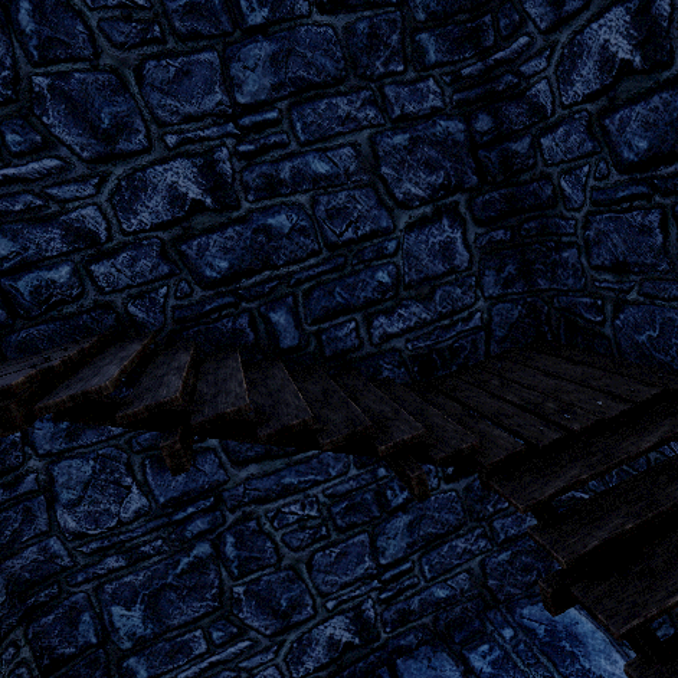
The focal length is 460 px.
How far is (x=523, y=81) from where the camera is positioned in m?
4.31

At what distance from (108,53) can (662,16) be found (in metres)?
4.24

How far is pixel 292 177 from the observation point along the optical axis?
4.42 metres

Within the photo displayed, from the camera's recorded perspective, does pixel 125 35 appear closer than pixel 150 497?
Yes

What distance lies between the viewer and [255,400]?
337cm

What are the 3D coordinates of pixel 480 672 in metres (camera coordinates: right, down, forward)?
(1.57, 3.67, 5.18)

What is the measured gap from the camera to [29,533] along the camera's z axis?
14.3 feet

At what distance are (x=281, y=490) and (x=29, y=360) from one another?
2.62m

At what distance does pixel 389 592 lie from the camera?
545 centimetres

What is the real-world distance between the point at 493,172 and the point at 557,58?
121cm

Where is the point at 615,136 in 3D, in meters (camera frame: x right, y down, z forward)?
(2.24, -1.64, 3.58)

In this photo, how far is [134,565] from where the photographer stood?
4.67 m

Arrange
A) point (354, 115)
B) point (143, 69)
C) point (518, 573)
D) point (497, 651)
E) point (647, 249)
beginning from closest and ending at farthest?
1. point (647, 249)
2. point (143, 69)
3. point (354, 115)
4. point (497, 651)
5. point (518, 573)

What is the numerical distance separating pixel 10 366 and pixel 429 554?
4656 millimetres

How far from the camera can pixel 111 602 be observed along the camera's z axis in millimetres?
4675

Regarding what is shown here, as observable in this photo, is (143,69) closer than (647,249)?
No

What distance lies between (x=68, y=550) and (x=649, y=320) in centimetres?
567

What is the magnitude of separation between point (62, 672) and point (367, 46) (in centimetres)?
665

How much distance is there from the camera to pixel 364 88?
14.5 ft

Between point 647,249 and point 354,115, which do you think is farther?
point 354,115

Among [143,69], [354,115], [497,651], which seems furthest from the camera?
[497,651]

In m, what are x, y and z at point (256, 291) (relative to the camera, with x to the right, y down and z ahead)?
(-0.79, -0.47, 4.51)

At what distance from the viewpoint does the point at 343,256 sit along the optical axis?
4.66 metres
